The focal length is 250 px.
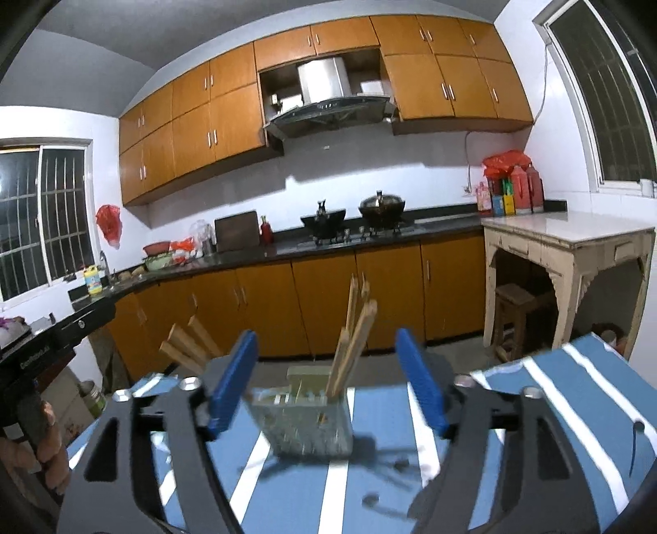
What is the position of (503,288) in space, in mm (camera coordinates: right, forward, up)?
(950, 1133, -122)

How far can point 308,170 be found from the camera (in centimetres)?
192.1

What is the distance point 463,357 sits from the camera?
133.4cm

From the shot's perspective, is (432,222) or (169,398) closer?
(169,398)

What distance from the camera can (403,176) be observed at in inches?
72.03

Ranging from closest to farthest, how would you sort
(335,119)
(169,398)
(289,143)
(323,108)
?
(169,398) → (323,108) → (335,119) → (289,143)

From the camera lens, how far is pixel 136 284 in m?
1.457

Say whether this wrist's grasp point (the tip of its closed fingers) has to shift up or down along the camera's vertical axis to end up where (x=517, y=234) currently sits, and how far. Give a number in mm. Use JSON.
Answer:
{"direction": "up", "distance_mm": 177}

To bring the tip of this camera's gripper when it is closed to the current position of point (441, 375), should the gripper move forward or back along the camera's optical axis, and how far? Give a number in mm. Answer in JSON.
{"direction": "back", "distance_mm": 46}

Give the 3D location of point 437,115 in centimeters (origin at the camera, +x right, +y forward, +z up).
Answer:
(72.1, 135.3, 100.1)

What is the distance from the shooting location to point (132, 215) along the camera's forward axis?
6.520 ft

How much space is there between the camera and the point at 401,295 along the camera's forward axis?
4.821 feet

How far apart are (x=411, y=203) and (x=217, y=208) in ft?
5.483

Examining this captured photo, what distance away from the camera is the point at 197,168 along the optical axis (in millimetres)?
1651

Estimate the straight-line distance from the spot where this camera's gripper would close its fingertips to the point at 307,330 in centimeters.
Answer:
152.8

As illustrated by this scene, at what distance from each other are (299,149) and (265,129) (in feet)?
1.359

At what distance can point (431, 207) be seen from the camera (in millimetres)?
1845

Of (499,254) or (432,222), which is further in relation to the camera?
(432,222)

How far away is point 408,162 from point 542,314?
1447mm

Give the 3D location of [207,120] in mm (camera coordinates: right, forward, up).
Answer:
(-930, 1546, 1122)

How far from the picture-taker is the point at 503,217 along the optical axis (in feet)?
4.444

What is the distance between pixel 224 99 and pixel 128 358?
6.546 feet

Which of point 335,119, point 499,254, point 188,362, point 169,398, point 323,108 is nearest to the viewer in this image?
point 169,398

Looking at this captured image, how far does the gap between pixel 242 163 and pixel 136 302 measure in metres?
1.360

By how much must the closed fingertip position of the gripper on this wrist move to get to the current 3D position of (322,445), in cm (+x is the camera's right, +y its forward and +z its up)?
(-0.9, 16.5, -21.8)

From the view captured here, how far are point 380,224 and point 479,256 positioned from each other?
0.680 metres
